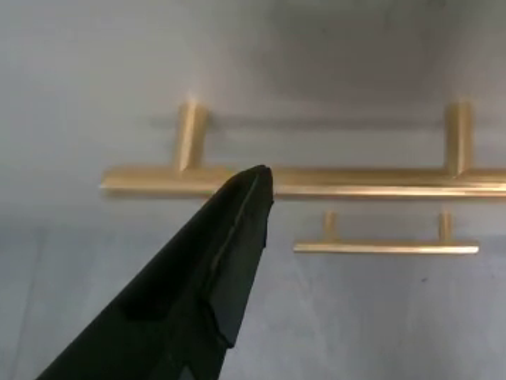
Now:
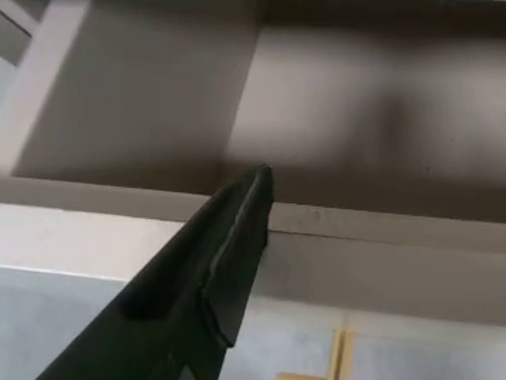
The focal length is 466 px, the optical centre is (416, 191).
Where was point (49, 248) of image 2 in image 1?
out of view
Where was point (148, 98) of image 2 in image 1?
out of view
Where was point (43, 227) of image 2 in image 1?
out of view
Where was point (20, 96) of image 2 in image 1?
out of view
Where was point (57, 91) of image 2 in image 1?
out of view
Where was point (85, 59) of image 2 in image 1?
out of view
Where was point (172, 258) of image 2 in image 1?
on the gripper
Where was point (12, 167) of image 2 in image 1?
out of view
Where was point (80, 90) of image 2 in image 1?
out of view
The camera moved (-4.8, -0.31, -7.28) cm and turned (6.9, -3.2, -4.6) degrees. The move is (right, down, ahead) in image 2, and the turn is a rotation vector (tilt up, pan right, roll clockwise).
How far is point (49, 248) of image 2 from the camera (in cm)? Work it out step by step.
Same point in image 1: out of view, so can't triangulate
Depth ≈ 14.0 cm
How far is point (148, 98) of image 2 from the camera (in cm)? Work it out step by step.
Same point in image 1: out of view, so can't triangulate
Depth ≈ 24.1 cm
